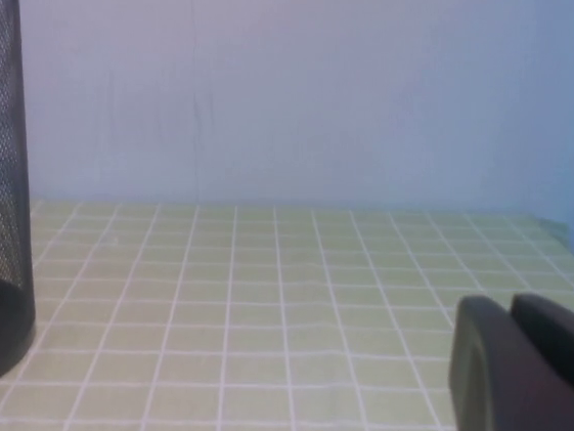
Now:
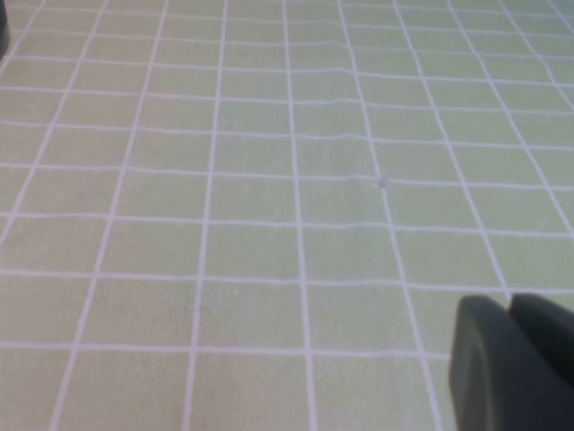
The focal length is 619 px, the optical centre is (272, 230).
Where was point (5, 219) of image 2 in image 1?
out of view
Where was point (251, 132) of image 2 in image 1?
[253, 421]
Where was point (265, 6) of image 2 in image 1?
[264, 289]
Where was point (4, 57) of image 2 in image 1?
[29, 351]
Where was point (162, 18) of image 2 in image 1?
[173, 305]
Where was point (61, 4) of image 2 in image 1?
[84, 295]
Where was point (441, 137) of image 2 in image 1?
[432, 421]
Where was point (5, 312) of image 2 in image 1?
out of view
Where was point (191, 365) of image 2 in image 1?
out of view
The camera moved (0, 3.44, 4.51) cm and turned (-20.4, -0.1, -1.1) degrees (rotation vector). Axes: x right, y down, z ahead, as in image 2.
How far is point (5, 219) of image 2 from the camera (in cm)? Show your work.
In image 1: out of view, so can't triangulate
Depth ≈ 30.9 cm
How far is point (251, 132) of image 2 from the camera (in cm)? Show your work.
In image 1: (253, 421)
Lens distortion: small
Corrected for the turn = (253, 421) rotated by (20.4, 0.1, 1.1) degrees = (253, 194)
Disparity in y = 194 - 132 = 62 px
Pixels from centre = 194 - 230 = -36 px
Depth = (focal length × move down - pixels from centre × move ahead) / disparity = (619 × 3.44 - (-36) × 4.51) / 62 = (2129.36 - (-162.36)) / 62 = 2291.72 / 62 = 37.0 cm
